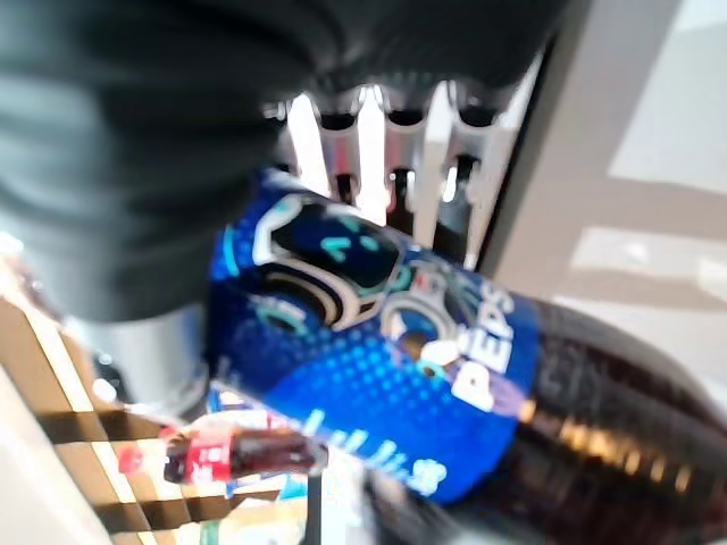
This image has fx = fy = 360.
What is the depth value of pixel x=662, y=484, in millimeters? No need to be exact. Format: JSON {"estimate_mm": 87}
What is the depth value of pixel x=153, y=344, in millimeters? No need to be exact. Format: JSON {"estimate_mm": 71}
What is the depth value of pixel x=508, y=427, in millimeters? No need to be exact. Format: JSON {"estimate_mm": 93}
